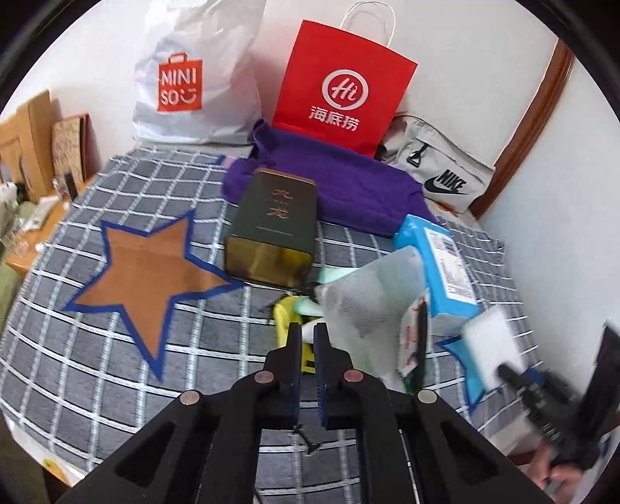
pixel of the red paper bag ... 341,89
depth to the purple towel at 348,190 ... 15.5 inches
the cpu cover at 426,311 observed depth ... Not found
